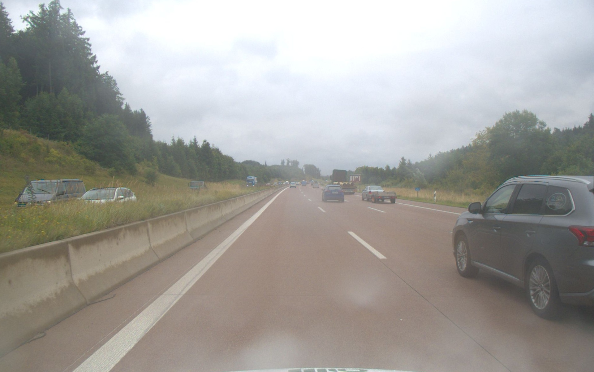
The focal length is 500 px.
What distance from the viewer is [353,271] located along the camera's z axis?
9.03 metres

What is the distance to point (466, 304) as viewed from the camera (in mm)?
6500

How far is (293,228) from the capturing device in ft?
57.8

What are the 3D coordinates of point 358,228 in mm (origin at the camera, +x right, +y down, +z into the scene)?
(2058, 1557, 18122)

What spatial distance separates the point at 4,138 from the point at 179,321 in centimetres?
7374

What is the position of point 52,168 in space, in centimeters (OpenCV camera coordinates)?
(-3355, -184, 6728)

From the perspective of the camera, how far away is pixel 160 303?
6530mm

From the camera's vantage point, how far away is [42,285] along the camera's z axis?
5.43m

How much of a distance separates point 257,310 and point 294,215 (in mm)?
18603

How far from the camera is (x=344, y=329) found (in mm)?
5451

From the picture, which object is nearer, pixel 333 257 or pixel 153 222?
pixel 153 222

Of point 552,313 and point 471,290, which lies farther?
point 471,290

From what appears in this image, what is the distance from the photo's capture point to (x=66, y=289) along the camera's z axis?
5.88 meters

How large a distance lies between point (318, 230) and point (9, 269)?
12561 millimetres

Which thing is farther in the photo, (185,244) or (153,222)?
(185,244)

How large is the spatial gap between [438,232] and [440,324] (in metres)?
11.1

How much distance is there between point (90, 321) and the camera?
5619 millimetres

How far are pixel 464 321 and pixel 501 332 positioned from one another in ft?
1.59

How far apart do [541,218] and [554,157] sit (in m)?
71.7

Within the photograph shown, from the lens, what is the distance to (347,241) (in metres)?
13.8

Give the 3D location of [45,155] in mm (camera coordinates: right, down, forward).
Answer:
(-36357, -3718, 70987)

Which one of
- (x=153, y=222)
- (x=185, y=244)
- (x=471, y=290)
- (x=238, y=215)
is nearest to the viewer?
(x=471, y=290)

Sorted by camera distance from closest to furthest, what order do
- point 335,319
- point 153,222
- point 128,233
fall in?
point 335,319, point 128,233, point 153,222
